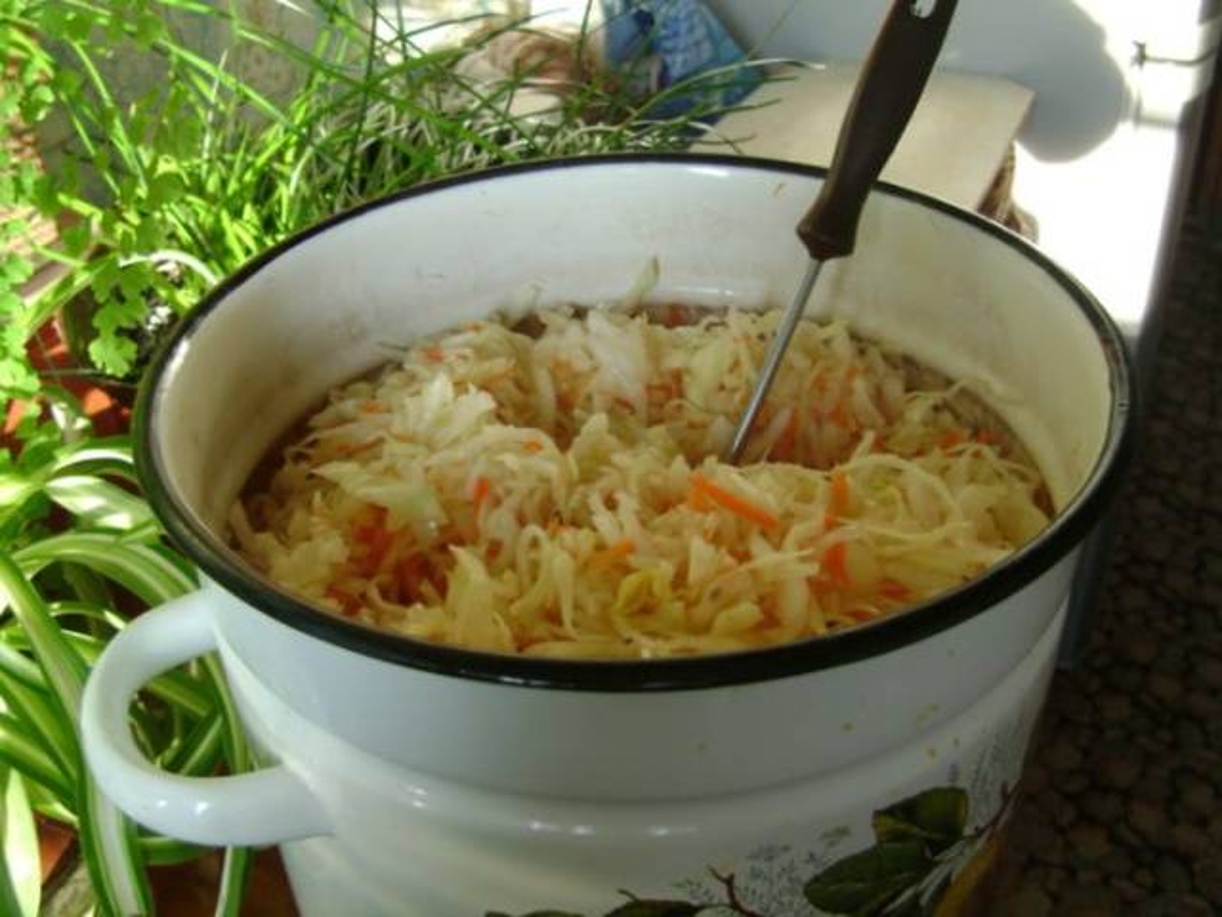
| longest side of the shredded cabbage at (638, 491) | 25 centimeters |
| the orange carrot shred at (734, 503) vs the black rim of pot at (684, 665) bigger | the black rim of pot |
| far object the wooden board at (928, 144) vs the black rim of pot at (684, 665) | the wooden board |
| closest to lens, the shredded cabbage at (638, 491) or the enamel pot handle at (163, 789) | the enamel pot handle |
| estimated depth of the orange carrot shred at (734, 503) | 58 centimeters |
